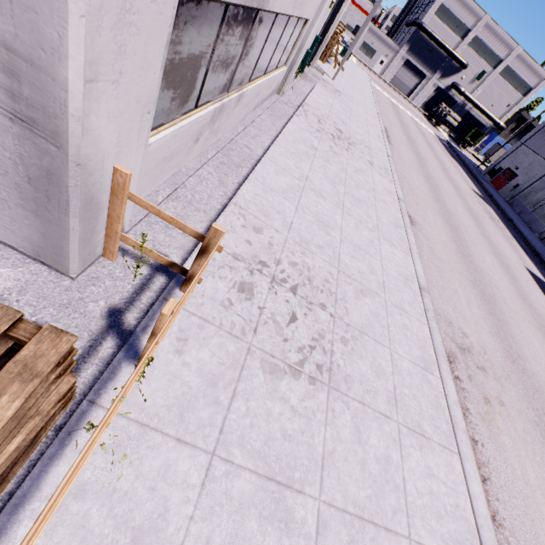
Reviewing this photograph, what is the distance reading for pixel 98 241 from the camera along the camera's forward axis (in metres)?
3.04

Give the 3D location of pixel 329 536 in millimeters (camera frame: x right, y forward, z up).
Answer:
(566, 2682, -2602)

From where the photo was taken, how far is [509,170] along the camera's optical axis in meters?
34.2

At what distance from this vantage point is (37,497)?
192 centimetres

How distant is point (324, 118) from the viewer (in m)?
12.1

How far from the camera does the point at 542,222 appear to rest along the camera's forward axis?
1056 inches

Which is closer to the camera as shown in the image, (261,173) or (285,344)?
(285,344)

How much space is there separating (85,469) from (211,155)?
216 inches

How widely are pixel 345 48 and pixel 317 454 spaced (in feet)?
143

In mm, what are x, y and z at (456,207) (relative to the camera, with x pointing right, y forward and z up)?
(11280, 16672, 3986)

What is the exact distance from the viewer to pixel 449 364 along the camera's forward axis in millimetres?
5898

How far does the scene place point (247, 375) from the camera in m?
3.23

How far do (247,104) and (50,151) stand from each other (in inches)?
253

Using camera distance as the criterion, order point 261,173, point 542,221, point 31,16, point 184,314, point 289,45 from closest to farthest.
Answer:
point 31,16
point 184,314
point 261,173
point 289,45
point 542,221

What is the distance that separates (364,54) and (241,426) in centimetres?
6792

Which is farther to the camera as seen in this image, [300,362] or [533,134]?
[533,134]

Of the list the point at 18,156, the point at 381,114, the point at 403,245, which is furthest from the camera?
the point at 381,114

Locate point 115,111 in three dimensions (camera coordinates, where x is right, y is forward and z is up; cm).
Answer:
(-120, 209, 123)

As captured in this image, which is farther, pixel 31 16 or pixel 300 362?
pixel 300 362

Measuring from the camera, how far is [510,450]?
5332 millimetres

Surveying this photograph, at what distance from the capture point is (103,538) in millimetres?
1960

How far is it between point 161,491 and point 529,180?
42.7 m

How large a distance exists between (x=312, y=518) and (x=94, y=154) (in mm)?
3846
